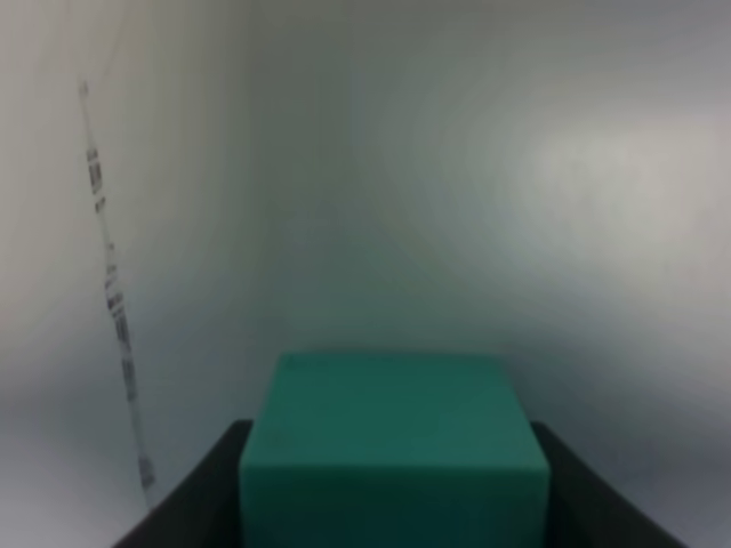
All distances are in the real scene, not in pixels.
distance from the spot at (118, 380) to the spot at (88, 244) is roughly three centimetres
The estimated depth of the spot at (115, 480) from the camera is sixteen centimetres.
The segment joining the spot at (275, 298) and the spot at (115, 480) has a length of six centimetres.
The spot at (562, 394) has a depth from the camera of thirteen centimetres.
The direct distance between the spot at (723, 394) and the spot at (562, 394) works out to three centimetres.
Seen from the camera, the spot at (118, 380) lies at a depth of fifteen centimetres.
